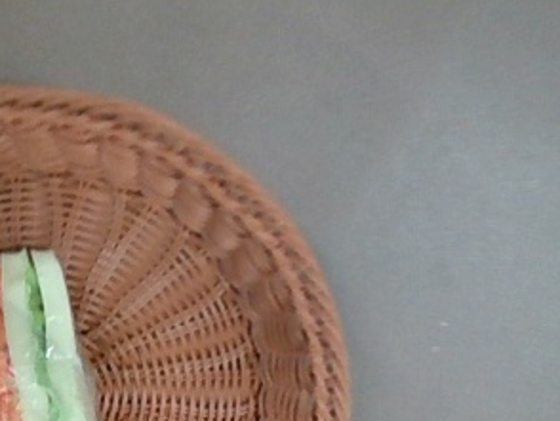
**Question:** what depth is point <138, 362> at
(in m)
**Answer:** 0.36

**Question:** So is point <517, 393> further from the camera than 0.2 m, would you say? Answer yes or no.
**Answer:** yes

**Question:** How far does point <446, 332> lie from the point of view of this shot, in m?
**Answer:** 0.40

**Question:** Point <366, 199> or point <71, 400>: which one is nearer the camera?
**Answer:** point <71, 400>

